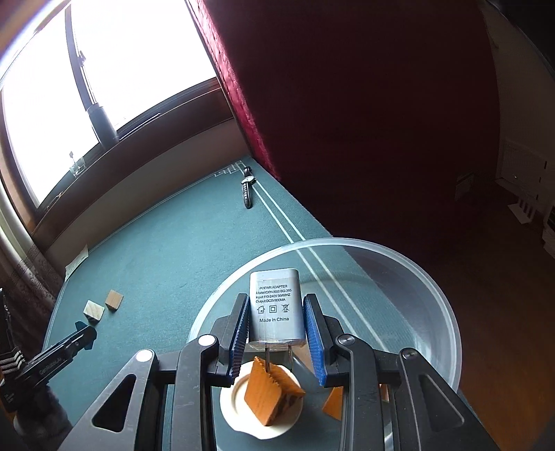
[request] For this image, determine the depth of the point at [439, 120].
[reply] 47.4 centimetres
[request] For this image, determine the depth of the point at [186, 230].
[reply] 37.7 centimetres
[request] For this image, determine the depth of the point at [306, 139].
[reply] 40.1 centimetres
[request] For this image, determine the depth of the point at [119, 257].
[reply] 40.6 centimetres
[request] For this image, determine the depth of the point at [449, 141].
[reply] 53.0 centimetres
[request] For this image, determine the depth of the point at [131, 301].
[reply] 28.0 centimetres
